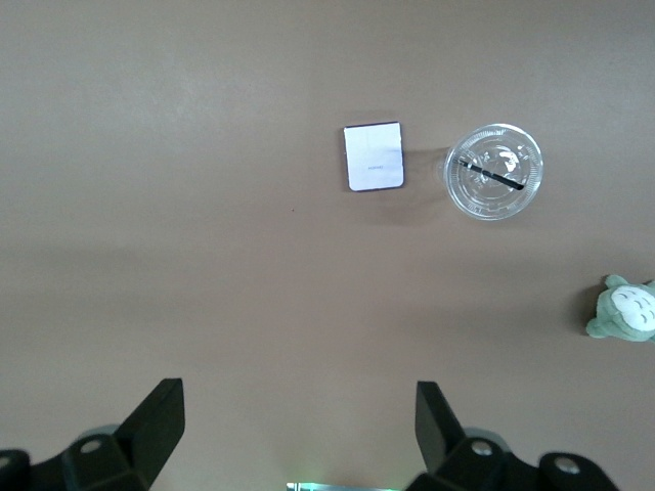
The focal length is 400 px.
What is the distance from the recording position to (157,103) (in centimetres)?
54.3

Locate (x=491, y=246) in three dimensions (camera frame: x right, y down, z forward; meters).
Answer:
(0.230, -0.002, 0.563)

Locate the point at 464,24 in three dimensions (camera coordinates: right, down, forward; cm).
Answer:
(17.1, -28.5, 50.2)

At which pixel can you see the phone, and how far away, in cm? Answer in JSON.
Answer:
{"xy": [373, 157], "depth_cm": 53.2}

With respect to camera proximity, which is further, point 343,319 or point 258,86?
point 343,319

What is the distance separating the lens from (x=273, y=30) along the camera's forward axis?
1.690 ft

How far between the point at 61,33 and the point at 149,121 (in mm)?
159

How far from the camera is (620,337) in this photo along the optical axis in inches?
20.81

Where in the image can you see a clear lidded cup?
(494, 171)

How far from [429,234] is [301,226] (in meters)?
0.183

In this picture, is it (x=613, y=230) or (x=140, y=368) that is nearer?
(x=613, y=230)

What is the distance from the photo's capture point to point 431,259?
1.877 feet

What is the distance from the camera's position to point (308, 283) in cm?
59.0

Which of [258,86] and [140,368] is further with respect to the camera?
[140,368]

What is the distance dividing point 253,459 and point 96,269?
401mm

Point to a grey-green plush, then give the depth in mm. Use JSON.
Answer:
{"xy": [624, 309], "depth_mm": 510}

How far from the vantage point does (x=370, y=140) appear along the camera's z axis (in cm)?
52.7

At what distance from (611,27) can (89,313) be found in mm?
835

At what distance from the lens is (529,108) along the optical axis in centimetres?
51.9

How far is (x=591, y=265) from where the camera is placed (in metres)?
0.561
